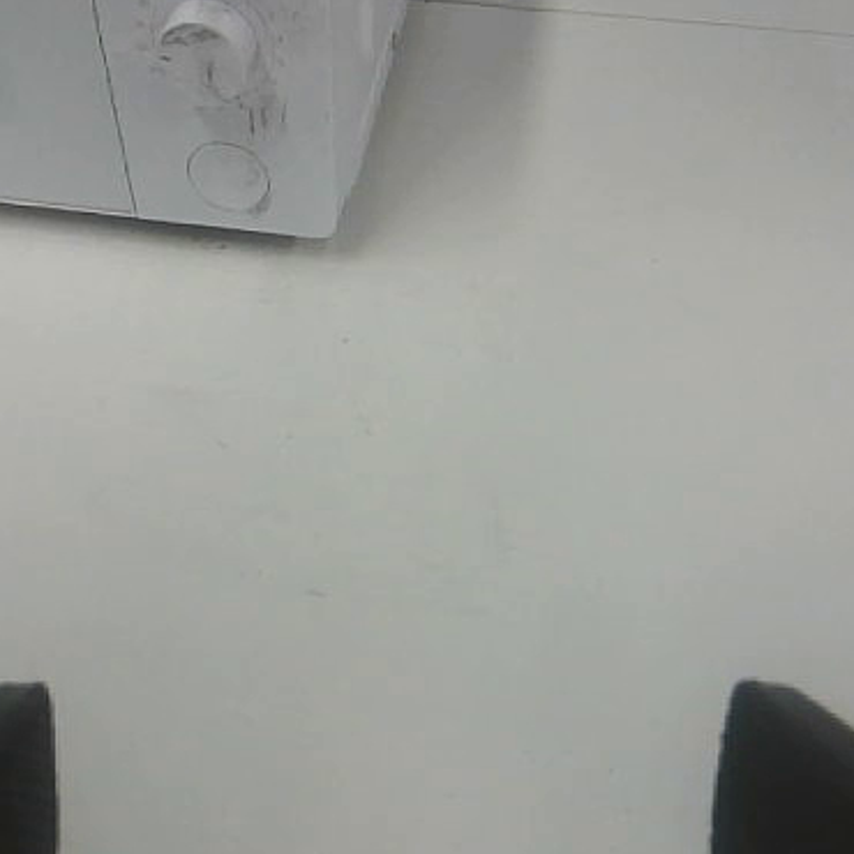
Q: My camera shows the round button at (227, 174); should I move up or down in this frame to point straight at it?
A: Up
Q: How far must I translate sideways so my jaws align with the round button at (227, 174)?
A: Left 6.1 cm
